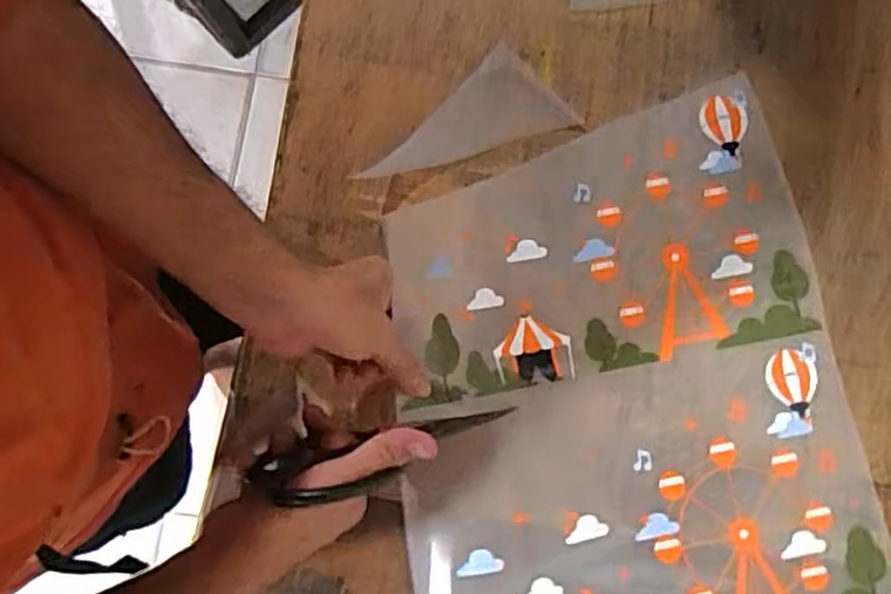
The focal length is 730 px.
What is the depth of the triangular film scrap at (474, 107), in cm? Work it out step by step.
Edges: (360, 177), (575, 113)
Actual size ≈ 18.5 cm
Size in pixels = √((575 − 360)² + (177 − 113)²) = 224 px
Depth = focal length × actual size ÷ size in pixels = 730 × 18.5 ÷ 224 = 60.3 cm
